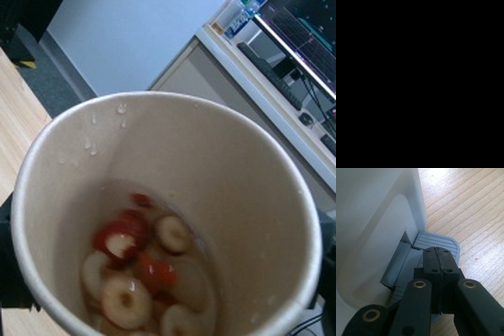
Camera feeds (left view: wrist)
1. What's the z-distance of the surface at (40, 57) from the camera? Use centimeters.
162 cm
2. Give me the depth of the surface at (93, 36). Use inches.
62 in
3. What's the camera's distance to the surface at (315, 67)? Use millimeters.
1582 mm
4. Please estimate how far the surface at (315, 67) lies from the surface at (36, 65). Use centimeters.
141 cm
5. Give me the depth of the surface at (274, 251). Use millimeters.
86 mm
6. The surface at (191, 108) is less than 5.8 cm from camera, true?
no
